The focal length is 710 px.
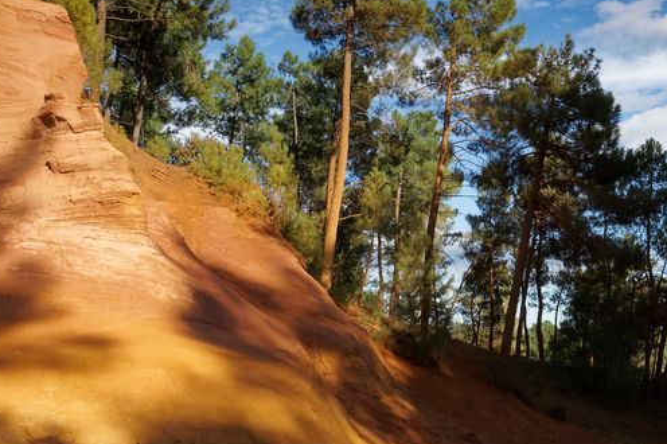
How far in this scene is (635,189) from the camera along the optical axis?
36.0 meters

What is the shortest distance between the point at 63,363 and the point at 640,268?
34200 millimetres

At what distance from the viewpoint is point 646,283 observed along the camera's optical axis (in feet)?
141

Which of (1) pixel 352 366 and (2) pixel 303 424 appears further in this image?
(1) pixel 352 366

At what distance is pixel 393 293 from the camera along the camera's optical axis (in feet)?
96.2

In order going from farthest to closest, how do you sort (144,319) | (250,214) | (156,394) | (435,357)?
(435,357) → (250,214) → (144,319) → (156,394)

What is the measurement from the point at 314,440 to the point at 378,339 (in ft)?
53.5

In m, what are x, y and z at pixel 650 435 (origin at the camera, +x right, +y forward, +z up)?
(16.15, 34.71, -10.92)

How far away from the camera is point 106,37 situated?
3095 centimetres

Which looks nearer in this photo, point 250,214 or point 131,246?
point 131,246

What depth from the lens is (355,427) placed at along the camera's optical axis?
55.2 feet

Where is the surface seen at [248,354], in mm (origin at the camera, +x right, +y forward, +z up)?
(-1529, 13750, -2472)

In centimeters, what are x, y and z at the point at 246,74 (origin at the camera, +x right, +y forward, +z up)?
(-525, 4606, 925)

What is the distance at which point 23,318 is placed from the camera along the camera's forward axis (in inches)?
493

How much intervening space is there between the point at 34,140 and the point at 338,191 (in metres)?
13.8

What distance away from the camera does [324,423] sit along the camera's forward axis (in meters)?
13.3

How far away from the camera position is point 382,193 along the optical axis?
32.0m

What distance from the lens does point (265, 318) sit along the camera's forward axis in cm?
1777

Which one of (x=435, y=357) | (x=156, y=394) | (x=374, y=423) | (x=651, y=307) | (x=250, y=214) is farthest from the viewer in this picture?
(x=651, y=307)

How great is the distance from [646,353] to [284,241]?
26.5 meters

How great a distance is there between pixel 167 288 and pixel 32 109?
481 centimetres

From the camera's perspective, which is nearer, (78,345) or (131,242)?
(78,345)

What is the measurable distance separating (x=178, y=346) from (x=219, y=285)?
429 cm
